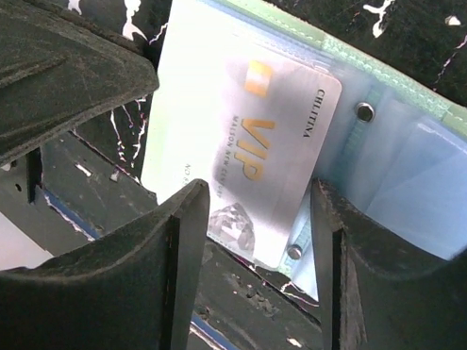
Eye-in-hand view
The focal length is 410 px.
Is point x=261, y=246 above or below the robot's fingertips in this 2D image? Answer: below
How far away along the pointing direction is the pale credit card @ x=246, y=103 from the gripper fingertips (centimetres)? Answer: about 2 cm
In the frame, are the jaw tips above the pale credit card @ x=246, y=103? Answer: no
